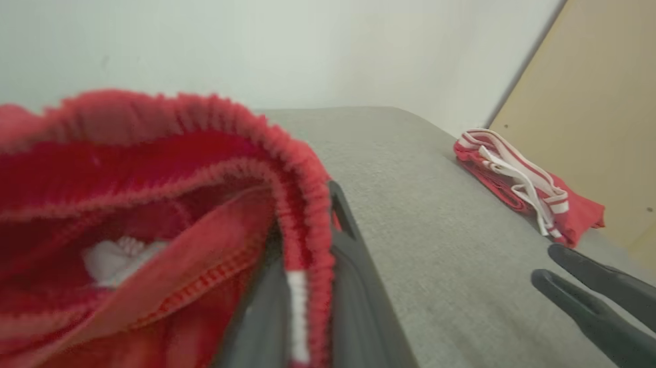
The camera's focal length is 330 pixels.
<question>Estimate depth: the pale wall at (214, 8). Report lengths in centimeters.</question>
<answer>The depth is 44 centimeters.</answer>
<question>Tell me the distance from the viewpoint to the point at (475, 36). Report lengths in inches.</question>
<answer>It's about 35 inches away.</answer>
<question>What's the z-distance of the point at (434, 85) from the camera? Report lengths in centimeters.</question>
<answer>Approximately 90 centimeters.</answer>
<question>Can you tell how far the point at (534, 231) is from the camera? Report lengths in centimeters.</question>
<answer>Estimated at 35 centimeters.</answer>
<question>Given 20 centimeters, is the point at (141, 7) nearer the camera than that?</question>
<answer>No.</answer>
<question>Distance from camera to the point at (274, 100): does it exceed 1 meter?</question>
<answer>No.</answer>
